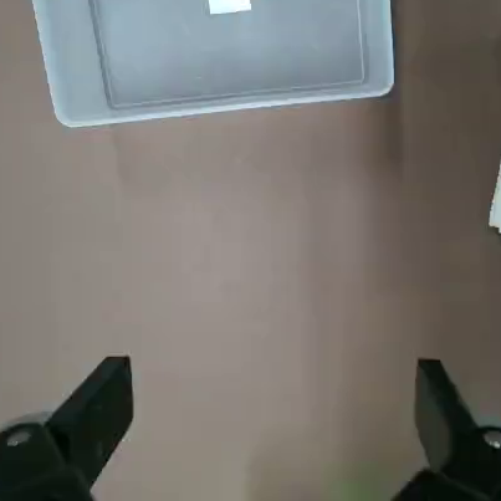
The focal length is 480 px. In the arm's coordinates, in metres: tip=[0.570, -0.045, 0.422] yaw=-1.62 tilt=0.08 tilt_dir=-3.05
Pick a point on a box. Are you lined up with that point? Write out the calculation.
Box: pixel (215, 105)
Going straight down, the gripper lands at: (297, 177)
Gap right in the image ≈ -0.080 m
Gap up in the image ≈ 0.084 m
Image right, in the arm's axes = (cos(yaw), sin(yaw)) = (cos(-1.62), sin(-1.62)) = (-0.049, -0.999)
Image up, in the arm's axes = (-sin(yaw), cos(yaw)) = (0.999, -0.049)
Move = gap right × image right + gap up × image up = -0.080 × (-0.049, -0.999) + 0.084 × (0.999, -0.049) = (0.088, 0.076) m
Goal = tip + move = (0.570, -0.045) + (0.088, 0.076) = (0.658, 0.031) m
Distance to move = √(0.088² + 0.076²) = 0.116 m
Lined up (within 0.02 m)? 0.116 ≥ 0.02, so no
